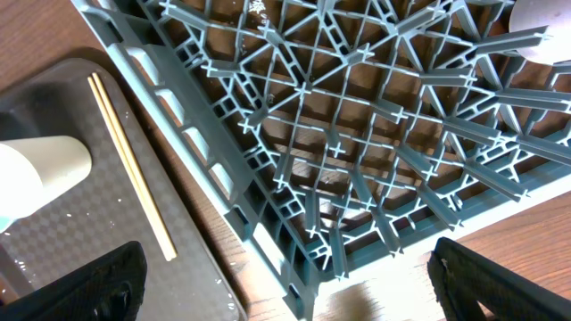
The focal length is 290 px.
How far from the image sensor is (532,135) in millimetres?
300

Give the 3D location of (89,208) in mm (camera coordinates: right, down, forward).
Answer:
(-250, 63, 371)

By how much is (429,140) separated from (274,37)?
7.66 inches

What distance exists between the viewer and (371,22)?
0.28 metres

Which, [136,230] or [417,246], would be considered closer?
[417,246]

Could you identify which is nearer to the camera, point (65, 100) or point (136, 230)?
point (65, 100)

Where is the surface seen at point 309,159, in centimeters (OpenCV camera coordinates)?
(3.0, 0.0, 32.8)

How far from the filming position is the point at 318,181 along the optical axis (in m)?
0.34

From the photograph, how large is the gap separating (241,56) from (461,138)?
0.24m

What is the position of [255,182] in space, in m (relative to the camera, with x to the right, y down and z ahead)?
(-0.030, 0.025, 0.319)

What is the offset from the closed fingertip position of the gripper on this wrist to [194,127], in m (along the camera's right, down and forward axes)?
(-0.080, -0.064, 0.169)

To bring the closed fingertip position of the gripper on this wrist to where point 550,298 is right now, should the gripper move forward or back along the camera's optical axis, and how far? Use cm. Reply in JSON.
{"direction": "back", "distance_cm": 3.7}

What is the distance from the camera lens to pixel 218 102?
307 millimetres

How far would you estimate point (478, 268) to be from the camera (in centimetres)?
7.3

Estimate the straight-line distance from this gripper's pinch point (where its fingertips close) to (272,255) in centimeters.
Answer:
19.4

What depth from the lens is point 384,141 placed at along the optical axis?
12.31 inches

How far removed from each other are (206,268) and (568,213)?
430mm

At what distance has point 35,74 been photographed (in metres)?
0.33

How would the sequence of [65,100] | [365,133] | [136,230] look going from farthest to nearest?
[136,230] → [65,100] → [365,133]

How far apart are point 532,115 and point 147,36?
0.39 m

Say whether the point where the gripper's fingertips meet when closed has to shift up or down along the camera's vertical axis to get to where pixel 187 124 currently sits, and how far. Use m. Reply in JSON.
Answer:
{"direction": "up", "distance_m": 0.066}

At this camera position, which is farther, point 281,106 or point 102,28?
point 281,106

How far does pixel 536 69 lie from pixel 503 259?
216 mm

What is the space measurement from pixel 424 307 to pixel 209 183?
1.064 ft

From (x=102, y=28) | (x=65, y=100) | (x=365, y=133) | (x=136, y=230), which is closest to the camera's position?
(x=102, y=28)

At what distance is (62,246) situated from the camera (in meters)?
0.39

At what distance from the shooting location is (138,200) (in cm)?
36.1
